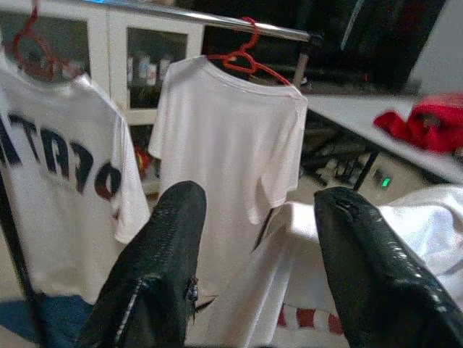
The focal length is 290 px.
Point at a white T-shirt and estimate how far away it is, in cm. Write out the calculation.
Pixel: (227, 134)
Endpoints: (161, 166), (285, 195)
Size in the image = sqrt((285 - 161)^2 + (195 - 166)^2) = 127 px
True size ≈ 34.9 cm
Depth = focal length * true size / size in the image = 290 * 34.9 / 127 = 79.7 cm
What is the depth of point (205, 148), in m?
0.81
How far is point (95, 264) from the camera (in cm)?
69.1
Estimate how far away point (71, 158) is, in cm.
55.0
